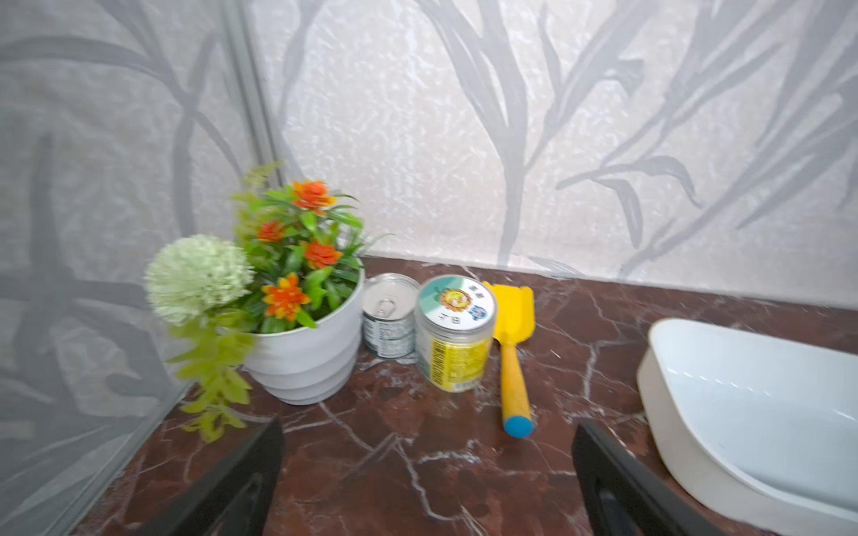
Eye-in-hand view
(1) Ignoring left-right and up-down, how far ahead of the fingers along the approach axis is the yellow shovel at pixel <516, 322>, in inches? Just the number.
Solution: 9.9
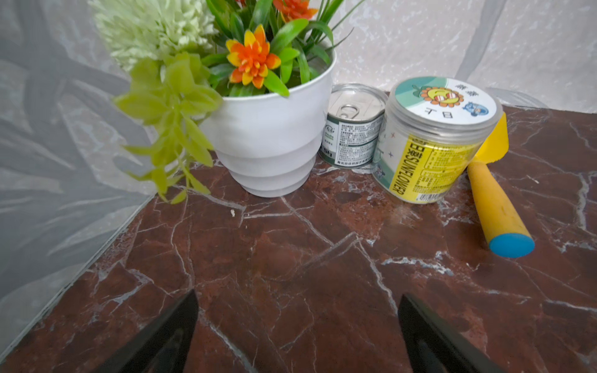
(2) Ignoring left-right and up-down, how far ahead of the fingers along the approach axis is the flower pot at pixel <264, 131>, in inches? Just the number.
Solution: 3.3
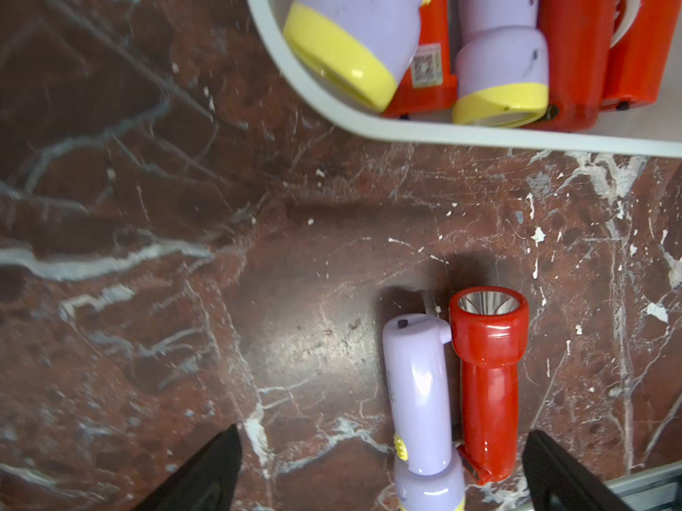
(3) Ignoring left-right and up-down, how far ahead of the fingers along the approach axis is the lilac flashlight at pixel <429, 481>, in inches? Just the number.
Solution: 2.0
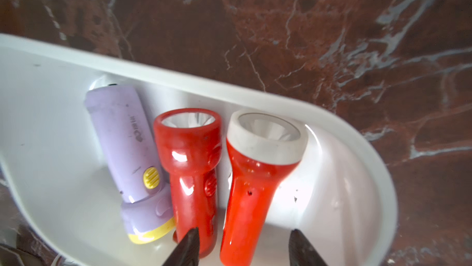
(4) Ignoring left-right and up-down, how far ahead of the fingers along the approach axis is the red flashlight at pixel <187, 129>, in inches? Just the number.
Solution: 1.4
